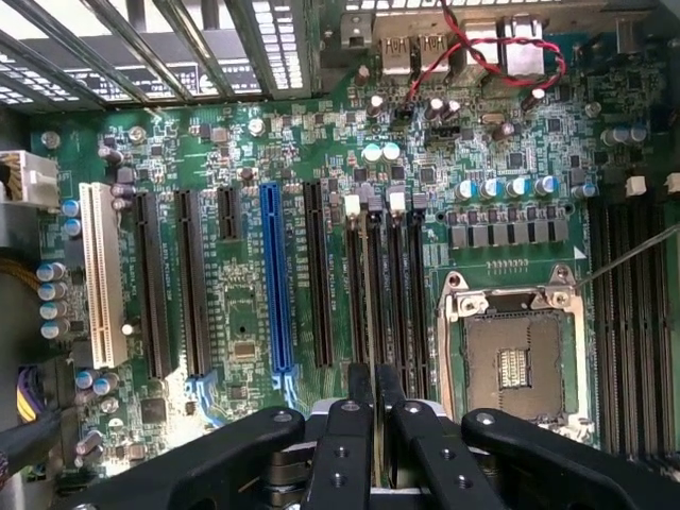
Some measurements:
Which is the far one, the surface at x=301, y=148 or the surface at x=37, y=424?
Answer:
the surface at x=301, y=148
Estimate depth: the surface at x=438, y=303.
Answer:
about 0.213 m
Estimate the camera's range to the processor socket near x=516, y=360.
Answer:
about 0.214 m
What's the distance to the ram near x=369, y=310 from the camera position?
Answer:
about 0.209 m
